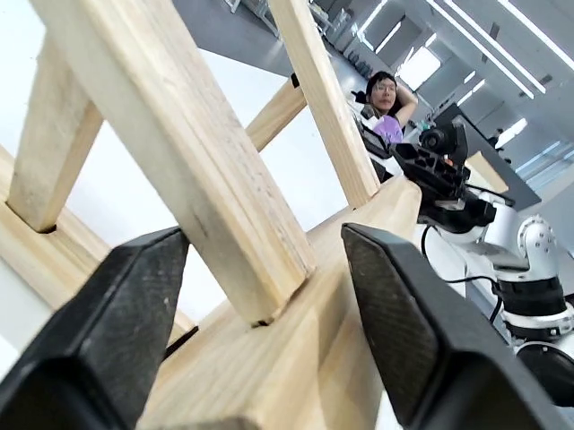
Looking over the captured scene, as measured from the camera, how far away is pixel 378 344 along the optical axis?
76 mm

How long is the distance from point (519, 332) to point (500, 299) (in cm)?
4.6

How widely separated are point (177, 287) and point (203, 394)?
0.039 m

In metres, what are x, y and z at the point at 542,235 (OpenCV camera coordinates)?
(0.325, 0.012, 0.342)

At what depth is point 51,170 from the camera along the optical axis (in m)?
0.139

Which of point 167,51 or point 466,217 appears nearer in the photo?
point 167,51

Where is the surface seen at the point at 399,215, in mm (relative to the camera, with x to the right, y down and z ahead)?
(72, -7, 171)

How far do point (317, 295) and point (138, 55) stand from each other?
0.290 ft

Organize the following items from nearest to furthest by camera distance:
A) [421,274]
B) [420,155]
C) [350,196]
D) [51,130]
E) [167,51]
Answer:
[421,274]
[167,51]
[51,130]
[350,196]
[420,155]

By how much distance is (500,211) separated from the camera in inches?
12.84

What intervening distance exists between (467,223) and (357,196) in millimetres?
211

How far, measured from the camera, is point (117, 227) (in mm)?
221

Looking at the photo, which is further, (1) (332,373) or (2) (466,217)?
(2) (466,217)

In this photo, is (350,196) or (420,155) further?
(420,155)

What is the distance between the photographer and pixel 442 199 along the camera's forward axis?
31.3cm

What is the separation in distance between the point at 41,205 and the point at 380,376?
0.191 meters

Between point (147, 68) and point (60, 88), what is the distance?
6.9 cm

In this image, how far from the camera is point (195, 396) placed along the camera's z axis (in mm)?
63

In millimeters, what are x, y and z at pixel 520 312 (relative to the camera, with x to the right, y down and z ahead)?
(314, 115, 361)

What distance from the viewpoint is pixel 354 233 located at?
0.094 m

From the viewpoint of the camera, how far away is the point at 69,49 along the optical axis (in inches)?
3.23

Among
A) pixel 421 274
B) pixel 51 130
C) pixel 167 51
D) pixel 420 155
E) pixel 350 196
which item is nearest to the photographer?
pixel 421 274

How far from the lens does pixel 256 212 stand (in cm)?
8.7
